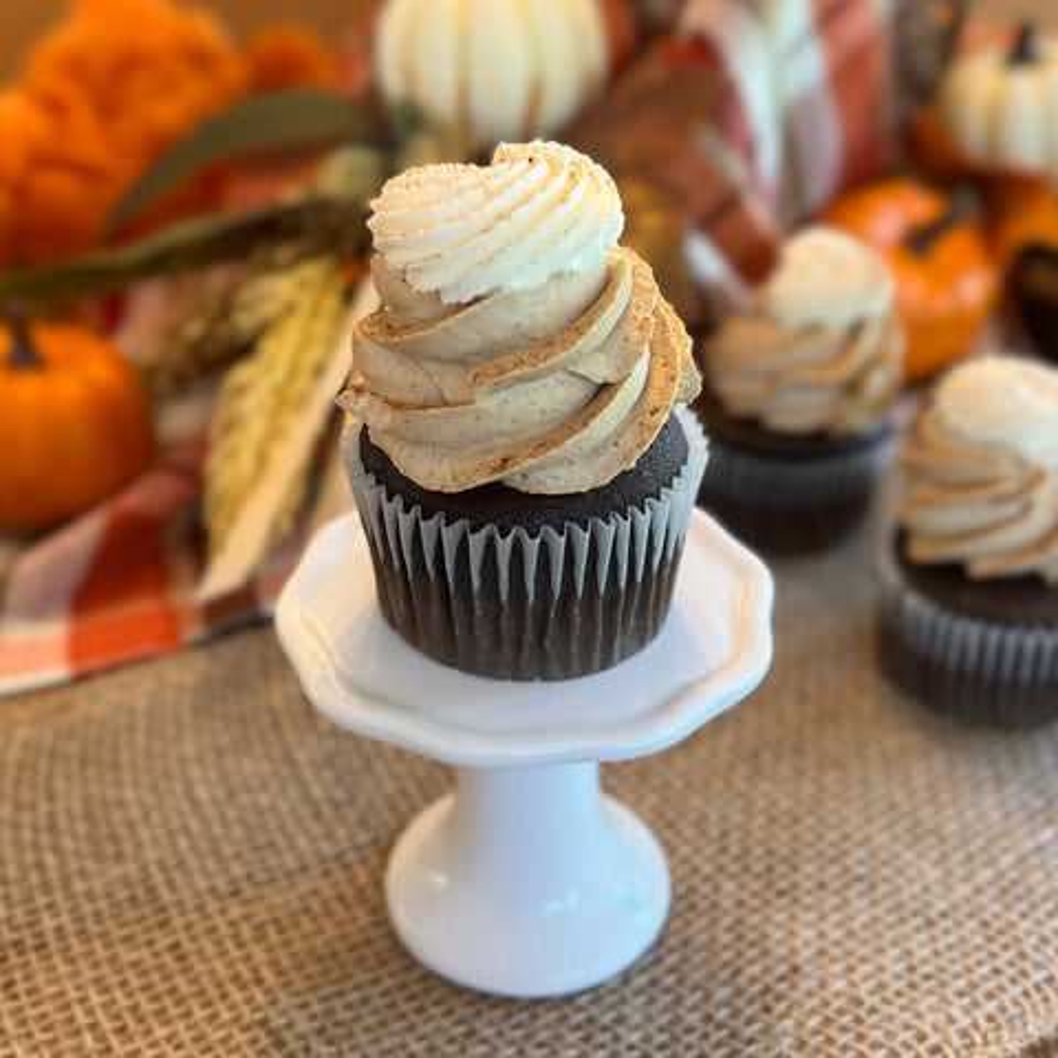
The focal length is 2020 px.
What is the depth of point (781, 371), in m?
0.54
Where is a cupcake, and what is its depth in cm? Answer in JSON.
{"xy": [521, 417], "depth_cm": 36.3}
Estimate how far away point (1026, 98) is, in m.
0.63
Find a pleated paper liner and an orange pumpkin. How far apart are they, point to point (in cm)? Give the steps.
Pleated paper liner: pixel (530, 576), depth ≈ 37.5 cm
Orange pumpkin: pixel (924, 265), depth ≈ 61.4 cm
Gap in the image plane ≈ 15.0 cm
Depth gap = 61.4 − 37.5 = 23.9 cm
Straight-line distance = √(gap in the image plane² + depth gap²) = √(15.0² + 23.9²) = 28.2 cm
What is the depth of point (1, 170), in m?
0.60
